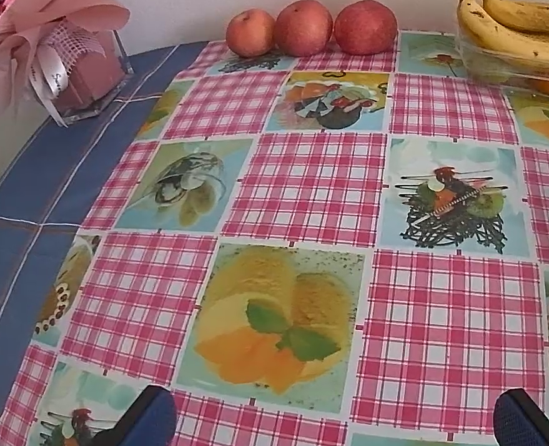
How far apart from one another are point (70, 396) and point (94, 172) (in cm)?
26.6

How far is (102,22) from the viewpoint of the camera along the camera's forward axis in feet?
1.20

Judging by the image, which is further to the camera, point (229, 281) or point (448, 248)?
point (229, 281)

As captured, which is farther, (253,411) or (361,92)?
(361,92)

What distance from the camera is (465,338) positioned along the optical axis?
21.3cm

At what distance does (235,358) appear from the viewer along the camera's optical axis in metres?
0.24

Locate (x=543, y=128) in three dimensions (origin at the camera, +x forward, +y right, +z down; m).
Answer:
(0.301, 0.256, -0.103)

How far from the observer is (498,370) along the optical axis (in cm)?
19.4

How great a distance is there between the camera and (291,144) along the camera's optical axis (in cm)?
36.0

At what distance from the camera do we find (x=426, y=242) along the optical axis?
0.26 m

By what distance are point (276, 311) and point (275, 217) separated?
83mm

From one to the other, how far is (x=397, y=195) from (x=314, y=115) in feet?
0.43

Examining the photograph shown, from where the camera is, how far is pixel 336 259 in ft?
0.89

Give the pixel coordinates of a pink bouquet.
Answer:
(37, 11)

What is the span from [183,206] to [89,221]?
116 millimetres

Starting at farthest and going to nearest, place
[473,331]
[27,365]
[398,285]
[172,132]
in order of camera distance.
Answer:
[172,132] > [27,365] > [398,285] > [473,331]

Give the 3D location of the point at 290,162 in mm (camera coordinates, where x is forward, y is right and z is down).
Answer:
(346, 13, -55)

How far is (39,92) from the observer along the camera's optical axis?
0.44m
